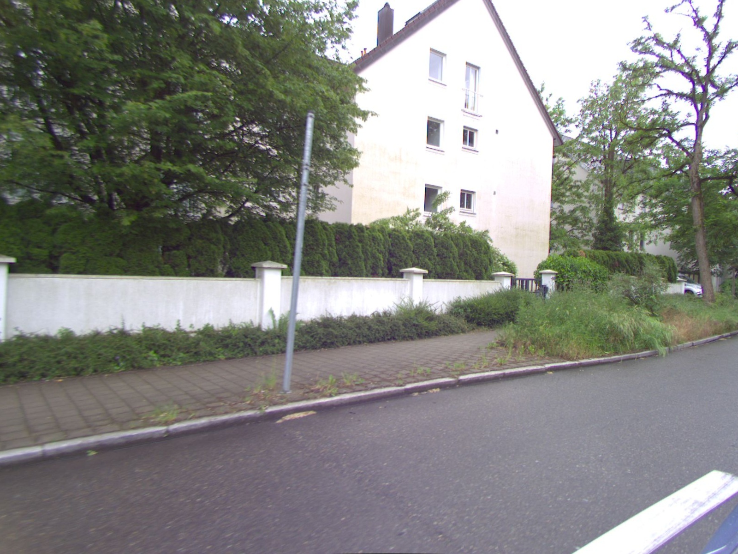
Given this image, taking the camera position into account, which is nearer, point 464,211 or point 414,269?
point 414,269

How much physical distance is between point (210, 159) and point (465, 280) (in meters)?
7.02

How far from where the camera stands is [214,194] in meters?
8.73

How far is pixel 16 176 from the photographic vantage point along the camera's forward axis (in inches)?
248

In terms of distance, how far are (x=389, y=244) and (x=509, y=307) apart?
12.0ft

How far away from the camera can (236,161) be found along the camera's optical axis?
8963 millimetres

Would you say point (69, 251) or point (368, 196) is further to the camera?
point (368, 196)

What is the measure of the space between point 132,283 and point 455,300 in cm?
749

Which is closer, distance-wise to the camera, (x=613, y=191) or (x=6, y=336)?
(x=6, y=336)

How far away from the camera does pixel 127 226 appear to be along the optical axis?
23.9 ft

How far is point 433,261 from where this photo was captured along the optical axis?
12.0 m

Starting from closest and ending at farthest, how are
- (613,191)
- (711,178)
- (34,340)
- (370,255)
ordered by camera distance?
(34,340)
(370,255)
(711,178)
(613,191)

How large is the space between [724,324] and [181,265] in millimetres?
12945

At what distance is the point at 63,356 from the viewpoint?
606 centimetres

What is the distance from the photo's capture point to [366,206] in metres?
16.9

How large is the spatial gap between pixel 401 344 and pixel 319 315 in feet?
5.81

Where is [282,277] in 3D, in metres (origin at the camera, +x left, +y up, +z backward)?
(1.65, 0.00, -8.82)

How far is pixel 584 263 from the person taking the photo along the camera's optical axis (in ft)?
52.8

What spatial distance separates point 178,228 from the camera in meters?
7.99

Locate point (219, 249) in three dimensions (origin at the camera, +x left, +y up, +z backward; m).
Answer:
(2.67, 0.49, -8.34)

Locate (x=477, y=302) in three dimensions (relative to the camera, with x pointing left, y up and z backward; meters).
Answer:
(-2.81, -0.63, -11.69)

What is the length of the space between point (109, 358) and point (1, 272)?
1708mm

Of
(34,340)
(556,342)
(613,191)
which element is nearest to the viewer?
(34,340)
